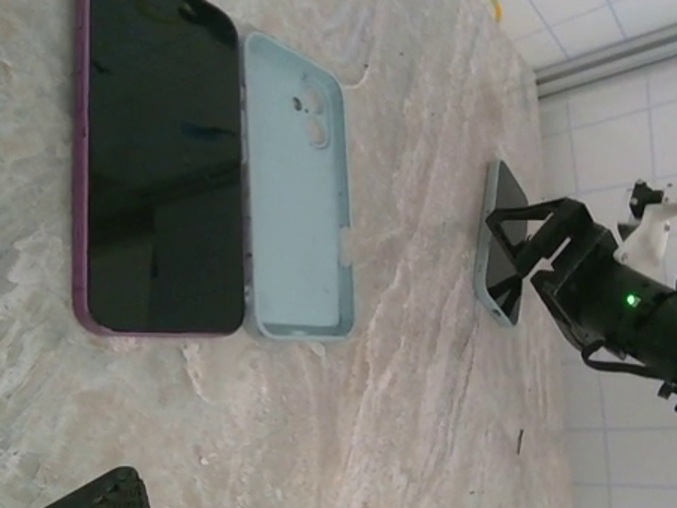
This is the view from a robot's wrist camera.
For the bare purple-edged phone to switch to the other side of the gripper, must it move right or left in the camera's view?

right

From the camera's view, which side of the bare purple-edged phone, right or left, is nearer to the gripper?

right

